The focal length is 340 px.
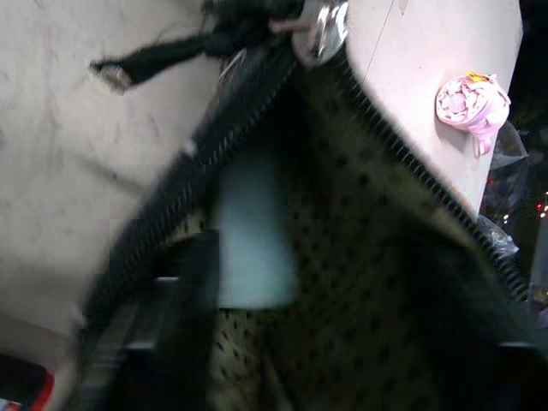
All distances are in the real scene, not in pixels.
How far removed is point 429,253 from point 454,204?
0.013 meters

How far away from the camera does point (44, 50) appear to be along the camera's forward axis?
4.59 inches

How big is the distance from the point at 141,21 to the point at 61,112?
0.165ft

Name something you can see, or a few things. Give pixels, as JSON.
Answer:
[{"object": "highlighter", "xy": [253, 227]}]

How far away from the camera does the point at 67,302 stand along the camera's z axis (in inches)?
5.12

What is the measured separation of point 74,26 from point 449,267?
0.472ft

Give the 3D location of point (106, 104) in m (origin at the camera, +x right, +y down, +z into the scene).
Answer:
(-0.064, -0.040, 0.132)

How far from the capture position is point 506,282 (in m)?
0.067

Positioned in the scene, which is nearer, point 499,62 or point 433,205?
point 433,205

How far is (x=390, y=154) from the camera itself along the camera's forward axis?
0.264 feet

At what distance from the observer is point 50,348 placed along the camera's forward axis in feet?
0.419

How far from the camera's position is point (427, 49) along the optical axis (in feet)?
1.069

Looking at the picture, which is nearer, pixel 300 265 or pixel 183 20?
pixel 300 265

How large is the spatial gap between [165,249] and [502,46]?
0.633 meters

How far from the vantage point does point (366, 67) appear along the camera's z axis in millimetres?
255

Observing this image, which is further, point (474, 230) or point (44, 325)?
point (44, 325)

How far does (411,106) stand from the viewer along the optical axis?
31.4 centimetres

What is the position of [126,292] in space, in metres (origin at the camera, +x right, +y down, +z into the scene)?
(-0.027, 0.016, 0.063)
